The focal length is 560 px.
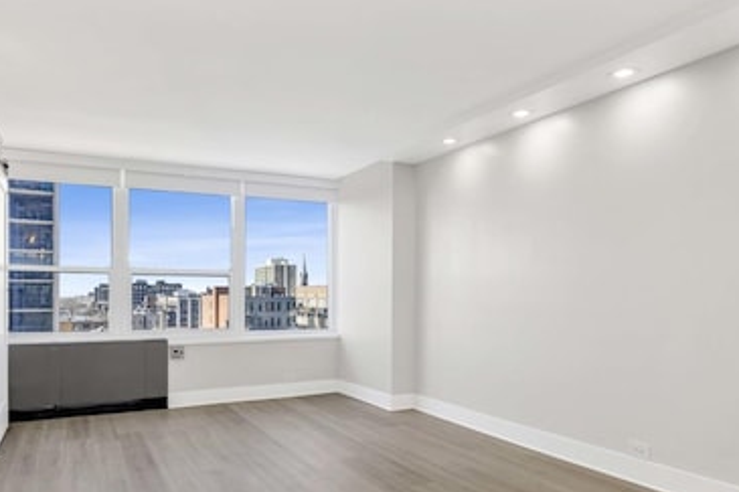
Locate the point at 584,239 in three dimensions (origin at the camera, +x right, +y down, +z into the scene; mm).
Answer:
(1566, -27, 4224)

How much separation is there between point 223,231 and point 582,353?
4175 mm

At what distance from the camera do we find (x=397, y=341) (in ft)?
19.2

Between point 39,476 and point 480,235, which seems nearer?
point 39,476

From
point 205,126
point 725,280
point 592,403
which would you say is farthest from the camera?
point 205,126

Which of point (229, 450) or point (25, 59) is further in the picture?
point (229, 450)

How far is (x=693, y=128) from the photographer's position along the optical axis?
3597 millimetres

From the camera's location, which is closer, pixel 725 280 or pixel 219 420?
pixel 725 280

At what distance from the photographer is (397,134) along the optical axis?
5187 millimetres

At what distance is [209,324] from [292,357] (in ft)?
3.41

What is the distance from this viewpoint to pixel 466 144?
5414mm

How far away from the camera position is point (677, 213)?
3.64 metres

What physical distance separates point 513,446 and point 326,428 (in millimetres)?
1640

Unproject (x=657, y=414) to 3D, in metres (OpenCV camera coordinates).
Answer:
(1.83, 1.09, 3.60)

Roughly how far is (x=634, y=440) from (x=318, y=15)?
3272 millimetres

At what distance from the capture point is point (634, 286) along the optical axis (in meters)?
3.84

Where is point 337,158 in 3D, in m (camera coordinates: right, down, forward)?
(-0.35, -0.90, 6.09)

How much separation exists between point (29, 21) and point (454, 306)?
13.0 feet

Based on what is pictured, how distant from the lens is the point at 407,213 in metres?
6.07

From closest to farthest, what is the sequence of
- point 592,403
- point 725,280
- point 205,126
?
point 725,280
point 592,403
point 205,126

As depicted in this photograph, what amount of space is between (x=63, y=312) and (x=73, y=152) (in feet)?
5.40

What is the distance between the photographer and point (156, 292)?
614cm

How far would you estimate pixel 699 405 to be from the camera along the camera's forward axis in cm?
339
